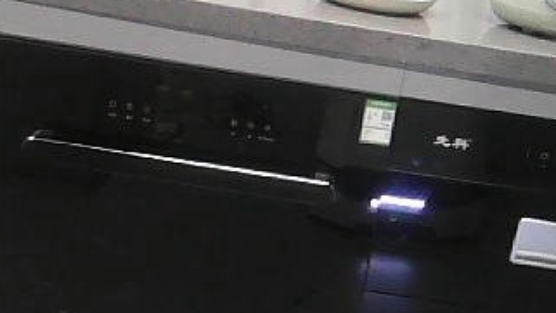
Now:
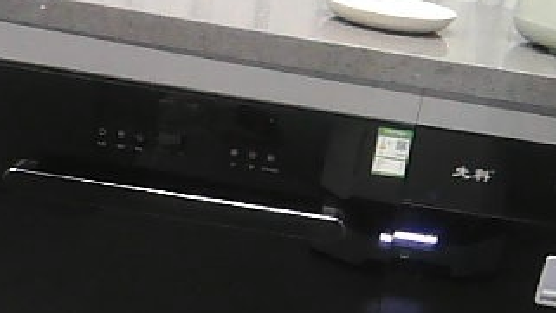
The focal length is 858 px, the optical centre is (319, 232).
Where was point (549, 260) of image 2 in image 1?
[523, 222]
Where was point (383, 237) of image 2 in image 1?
[373, 202]
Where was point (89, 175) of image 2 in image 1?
[100, 144]
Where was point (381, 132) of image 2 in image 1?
[368, 104]
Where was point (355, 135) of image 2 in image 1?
[347, 109]
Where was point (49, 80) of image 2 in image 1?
[64, 56]
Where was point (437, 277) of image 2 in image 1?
[421, 238]
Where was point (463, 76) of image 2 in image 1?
[442, 52]
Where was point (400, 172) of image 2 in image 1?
[386, 140]
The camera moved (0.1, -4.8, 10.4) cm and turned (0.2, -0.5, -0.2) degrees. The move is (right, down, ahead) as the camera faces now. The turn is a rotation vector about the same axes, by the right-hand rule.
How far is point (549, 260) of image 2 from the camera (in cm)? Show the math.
Match in image 1: (523, 222)
Lens distortion: small
With the camera's turn undone = (523, 222) rotated by (-0.2, 0.5, 0.2) degrees = (531, 226)
Parallax in y = 226 - 260 = -34 px
Pixels from centre = 226 - 232 = -6 px
Depth = (focal length * move down - pixels from centre * move ahead) / parallax = (858 * (-4.8) - (-6) * 10.4) / (-34) = (-4118.4 - (-62.4)) / (-34) = -4056 / (-34) = 119.3 cm
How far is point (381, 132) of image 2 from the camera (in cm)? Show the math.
Match in image 1: (368, 104)
Lens distortion: small
With the camera's turn undone = (368, 104) rotated by (-0.2, 0.5, 0.2) degrees = (376, 107)
Parallax in y = 107 - 132 = -25 px
Pixels from centre = 107 - 232 = -125 px
Depth = (focal length * move down - pixels from centre * move ahead) / parallax = (858 * (-4.8) - (-125) * 10.4) / (-25) = (-4118.4 - (-1300)) / (-25) = -2818.4 / (-25) = 112.7 cm
